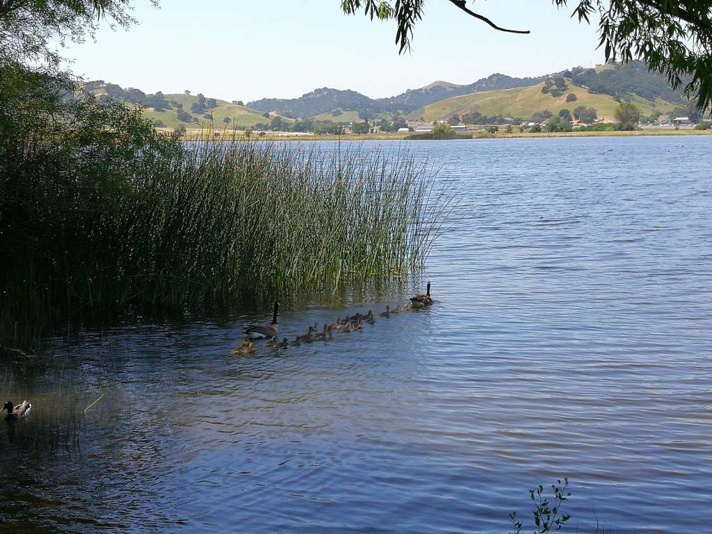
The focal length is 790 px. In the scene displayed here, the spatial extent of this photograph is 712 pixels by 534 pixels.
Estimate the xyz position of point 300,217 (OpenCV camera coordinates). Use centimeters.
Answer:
(-99, -89, 1403)

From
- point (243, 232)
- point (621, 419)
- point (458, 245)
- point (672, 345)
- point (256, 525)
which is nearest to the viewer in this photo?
point (256, 525)

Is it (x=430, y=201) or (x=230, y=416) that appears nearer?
(x=230, y=416)

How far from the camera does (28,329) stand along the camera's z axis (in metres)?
10.4

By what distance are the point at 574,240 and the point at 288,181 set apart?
36.2 feet

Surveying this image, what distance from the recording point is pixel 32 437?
690 centimetres

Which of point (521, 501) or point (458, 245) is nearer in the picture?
point (521, 501)

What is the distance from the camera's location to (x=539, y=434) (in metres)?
7.20

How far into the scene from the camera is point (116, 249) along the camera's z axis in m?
12.0

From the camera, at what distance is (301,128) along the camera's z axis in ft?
234

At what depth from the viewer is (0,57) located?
10008mm

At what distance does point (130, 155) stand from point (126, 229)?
5.02 feet

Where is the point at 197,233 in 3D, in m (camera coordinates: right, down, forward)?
(-2.53, -0.53, 12.52)

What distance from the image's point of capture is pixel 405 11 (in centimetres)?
495

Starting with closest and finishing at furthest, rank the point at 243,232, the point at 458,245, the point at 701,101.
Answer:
the point at 701,101
the point at 243,232
the point at 458,245

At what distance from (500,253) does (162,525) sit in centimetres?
1603

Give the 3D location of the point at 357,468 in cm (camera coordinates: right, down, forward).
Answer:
(1, 164, 639)

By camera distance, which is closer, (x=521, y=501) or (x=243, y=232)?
(x=521, y=501)

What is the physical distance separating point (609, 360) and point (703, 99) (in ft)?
19.9

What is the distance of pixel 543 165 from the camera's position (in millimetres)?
63500

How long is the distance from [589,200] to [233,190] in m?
24.4

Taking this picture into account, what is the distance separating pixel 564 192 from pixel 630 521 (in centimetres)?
3456

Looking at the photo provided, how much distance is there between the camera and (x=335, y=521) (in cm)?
546
